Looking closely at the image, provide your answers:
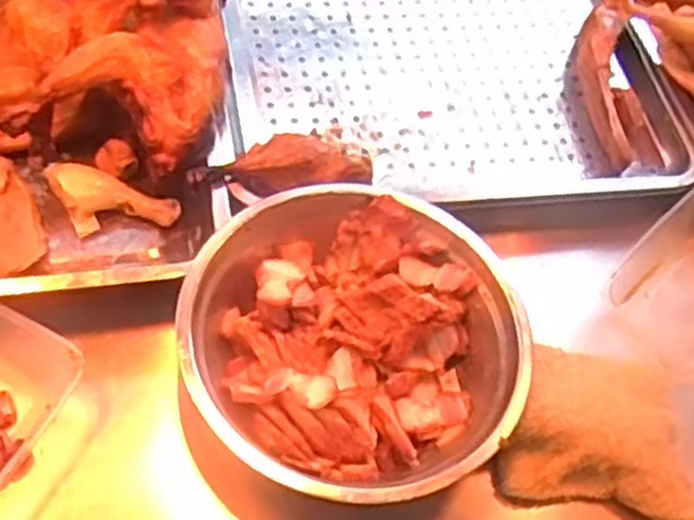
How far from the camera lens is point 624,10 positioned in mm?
711

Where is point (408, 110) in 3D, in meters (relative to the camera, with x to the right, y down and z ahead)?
(0.052, -0.125, 0.699)

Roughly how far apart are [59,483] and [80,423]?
4.0cm

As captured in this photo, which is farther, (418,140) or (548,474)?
(418,140)

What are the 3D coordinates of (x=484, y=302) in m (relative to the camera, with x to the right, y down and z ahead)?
(0.094, 0.029, 0.572)

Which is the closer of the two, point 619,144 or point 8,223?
point 8,223

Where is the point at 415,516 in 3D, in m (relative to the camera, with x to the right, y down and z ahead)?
(0.045, 0.167, 0.538)

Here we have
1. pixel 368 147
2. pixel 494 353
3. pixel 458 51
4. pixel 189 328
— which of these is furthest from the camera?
pixel 458 51

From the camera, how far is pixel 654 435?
542mm

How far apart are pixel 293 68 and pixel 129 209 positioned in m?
0.194

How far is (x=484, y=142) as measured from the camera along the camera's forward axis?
2.211 ft

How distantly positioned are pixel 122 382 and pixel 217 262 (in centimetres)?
10.5

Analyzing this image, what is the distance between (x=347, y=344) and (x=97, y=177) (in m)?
0.221

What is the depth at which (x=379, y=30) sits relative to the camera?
739 mm

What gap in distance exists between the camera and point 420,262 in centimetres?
57.9

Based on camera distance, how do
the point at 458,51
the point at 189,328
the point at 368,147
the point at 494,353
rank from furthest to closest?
the point at 458,51 > the point at 368,147 > the point at 494,353 > the point at 189,328

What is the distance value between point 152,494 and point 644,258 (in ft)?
1.359

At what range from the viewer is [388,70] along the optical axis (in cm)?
71.4

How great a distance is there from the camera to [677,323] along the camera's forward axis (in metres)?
0.638

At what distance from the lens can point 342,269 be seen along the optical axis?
60.1 centimetres

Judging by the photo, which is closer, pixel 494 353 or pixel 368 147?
pixel 494 353

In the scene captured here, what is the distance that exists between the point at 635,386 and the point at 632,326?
0.059 metres

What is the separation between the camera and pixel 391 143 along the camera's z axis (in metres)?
0.669
